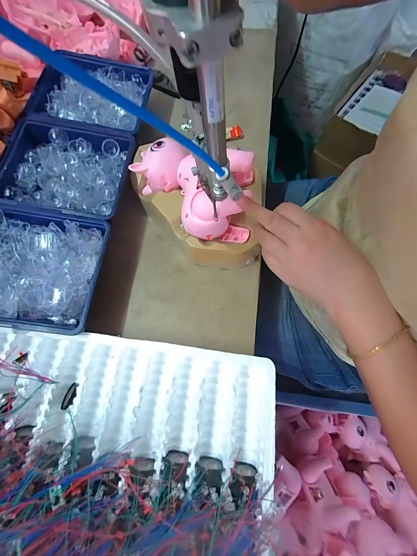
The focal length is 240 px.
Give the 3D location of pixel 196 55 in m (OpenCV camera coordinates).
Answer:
(-0.005, -0.094, 0.099)

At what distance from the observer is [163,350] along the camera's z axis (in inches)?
10.43

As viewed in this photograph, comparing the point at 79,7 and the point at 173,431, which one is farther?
the point at 79,7

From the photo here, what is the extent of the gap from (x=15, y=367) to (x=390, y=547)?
72.9cm

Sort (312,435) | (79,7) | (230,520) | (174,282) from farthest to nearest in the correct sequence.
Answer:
(312,435)
(79,7)
(174,282)
(230,520)

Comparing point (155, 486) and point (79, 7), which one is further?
point (79, 7)

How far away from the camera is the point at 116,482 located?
0.765ft

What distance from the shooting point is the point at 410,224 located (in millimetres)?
189

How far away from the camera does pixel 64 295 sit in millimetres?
272

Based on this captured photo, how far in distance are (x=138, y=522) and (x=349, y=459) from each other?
0.710 metres

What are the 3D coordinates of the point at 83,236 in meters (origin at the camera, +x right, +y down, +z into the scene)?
(-0.160, -0.054, 0.296)

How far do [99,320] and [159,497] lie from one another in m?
0.199

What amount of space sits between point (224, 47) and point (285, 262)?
0.179m

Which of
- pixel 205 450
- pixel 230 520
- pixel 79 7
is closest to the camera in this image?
pixel 230 520

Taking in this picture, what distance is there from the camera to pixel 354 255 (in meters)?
0.224

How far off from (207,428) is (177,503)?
2.64 inches

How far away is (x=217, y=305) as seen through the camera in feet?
1.052

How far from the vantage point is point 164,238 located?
35.3cm

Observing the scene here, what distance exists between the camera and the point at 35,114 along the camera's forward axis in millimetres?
329

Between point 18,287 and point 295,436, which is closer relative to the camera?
point 18,287

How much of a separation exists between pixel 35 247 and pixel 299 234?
12.22 inches

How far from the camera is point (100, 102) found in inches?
14.40

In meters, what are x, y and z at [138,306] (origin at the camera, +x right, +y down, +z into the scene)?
(-0.095, 0.038, 0.318)
